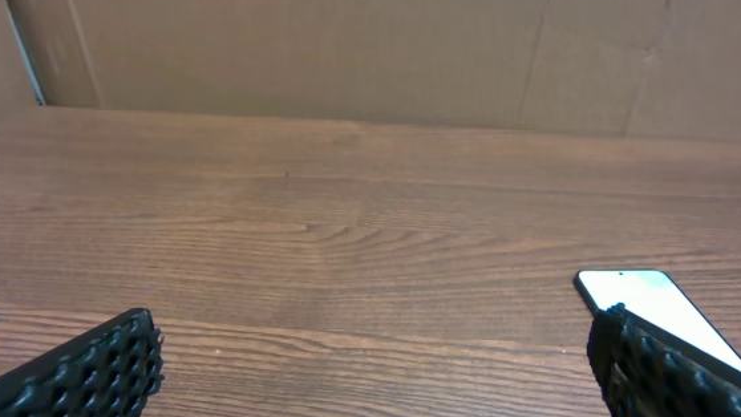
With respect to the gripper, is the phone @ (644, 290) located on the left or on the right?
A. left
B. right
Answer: B. right
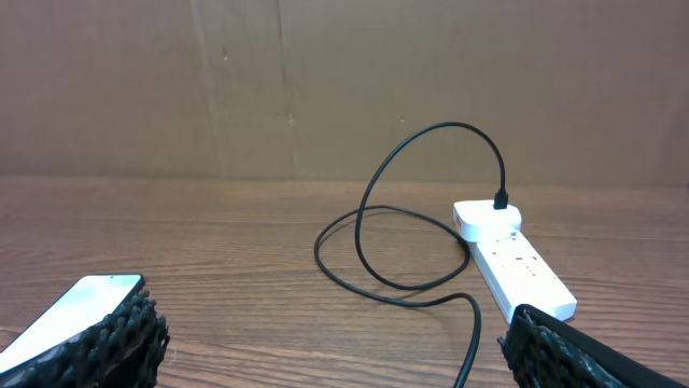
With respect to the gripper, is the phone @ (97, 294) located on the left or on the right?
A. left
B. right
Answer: A. left
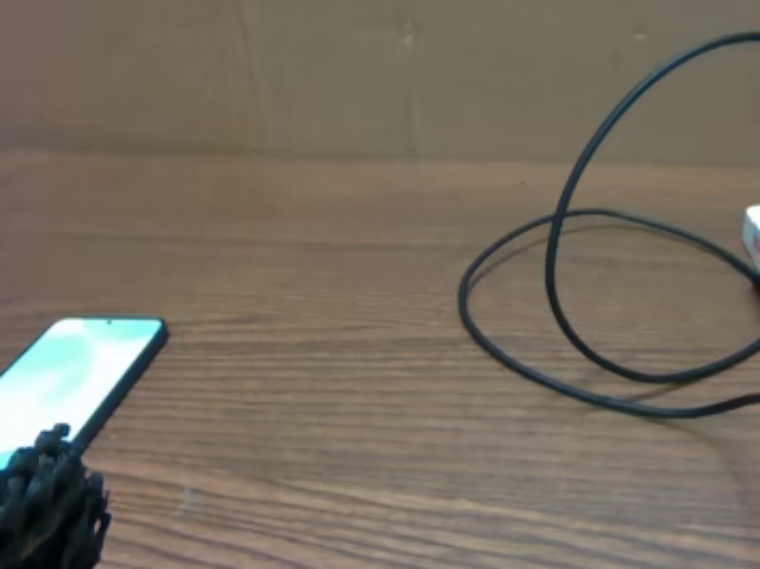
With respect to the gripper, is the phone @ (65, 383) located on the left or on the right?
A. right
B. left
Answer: B. left
